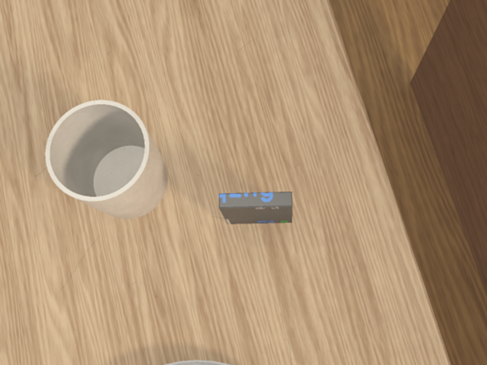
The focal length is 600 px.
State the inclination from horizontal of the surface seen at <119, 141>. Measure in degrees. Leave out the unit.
86

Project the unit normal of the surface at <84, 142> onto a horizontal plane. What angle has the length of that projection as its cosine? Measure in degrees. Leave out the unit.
3

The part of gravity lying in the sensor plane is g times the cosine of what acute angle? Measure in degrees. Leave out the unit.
75

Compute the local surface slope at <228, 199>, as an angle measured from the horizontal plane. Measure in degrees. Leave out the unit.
0

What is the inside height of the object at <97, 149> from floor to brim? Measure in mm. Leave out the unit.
81

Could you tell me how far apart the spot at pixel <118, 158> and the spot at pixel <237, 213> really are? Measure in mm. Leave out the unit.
121

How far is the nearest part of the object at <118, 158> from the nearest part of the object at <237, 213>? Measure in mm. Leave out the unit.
49

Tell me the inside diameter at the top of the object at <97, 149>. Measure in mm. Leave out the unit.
65

